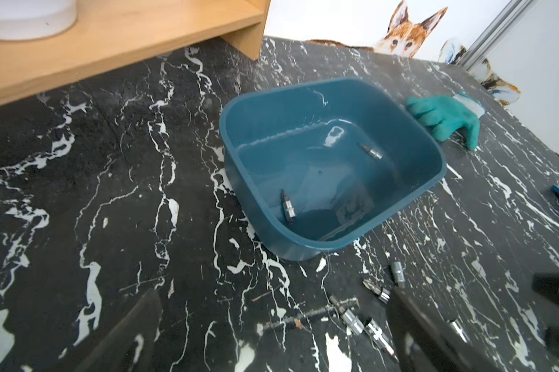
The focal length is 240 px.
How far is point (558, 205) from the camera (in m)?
0.40
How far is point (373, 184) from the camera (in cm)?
30.9
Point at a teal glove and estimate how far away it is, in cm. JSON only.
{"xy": [440, 112], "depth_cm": 44.4}
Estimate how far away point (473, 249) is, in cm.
29.7
